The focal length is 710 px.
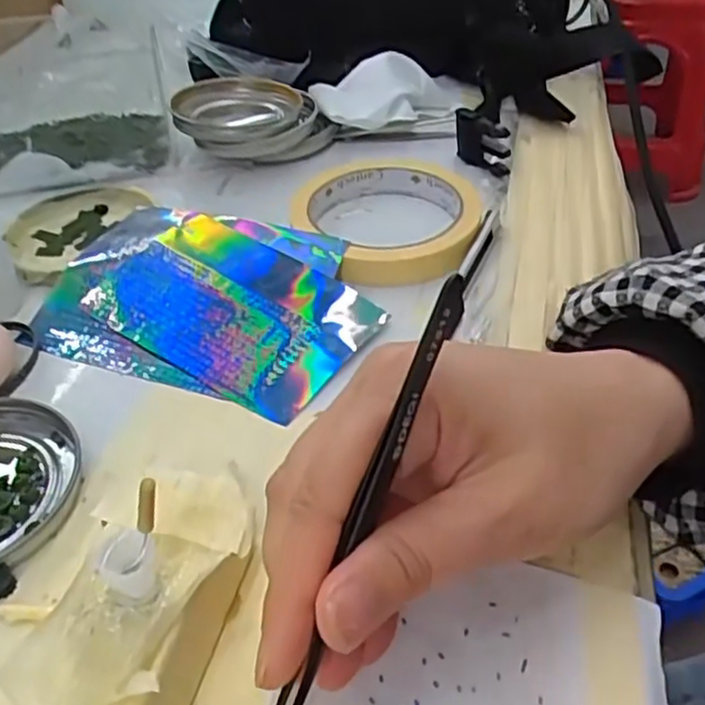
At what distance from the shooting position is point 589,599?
21.8cm

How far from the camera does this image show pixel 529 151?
423 millimetres

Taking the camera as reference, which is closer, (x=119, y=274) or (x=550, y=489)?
(x=550, y=489)

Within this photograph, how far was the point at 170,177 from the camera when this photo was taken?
1.404 ft

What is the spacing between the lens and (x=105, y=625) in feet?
0.601

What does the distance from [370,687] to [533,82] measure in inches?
16.19

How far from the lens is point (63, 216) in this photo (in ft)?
1.292

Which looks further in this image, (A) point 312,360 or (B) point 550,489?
(A) point 312,360

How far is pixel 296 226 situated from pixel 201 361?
99mm

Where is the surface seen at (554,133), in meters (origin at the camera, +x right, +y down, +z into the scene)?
(0.124, -0.135, 0.438)

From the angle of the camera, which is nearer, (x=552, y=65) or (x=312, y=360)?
(x=312, y=360)

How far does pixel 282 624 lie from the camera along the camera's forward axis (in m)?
0.170

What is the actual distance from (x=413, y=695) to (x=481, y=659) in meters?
0.022

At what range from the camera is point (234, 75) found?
46.5cm

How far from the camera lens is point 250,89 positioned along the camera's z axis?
1.511ft

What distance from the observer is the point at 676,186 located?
1947 mm

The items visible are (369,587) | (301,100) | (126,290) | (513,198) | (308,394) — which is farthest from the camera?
(301,100)

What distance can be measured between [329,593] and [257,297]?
0.183m

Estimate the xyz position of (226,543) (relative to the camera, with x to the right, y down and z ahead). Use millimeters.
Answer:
(-35, 53, 199)

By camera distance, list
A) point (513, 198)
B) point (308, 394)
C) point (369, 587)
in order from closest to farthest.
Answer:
point (369, 587) < point (308, 394) < point (513, 198)

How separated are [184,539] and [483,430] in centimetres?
8.9

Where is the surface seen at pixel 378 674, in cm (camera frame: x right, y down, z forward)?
(0.7, 9.2, 20.3)

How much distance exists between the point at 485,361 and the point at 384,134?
297mm
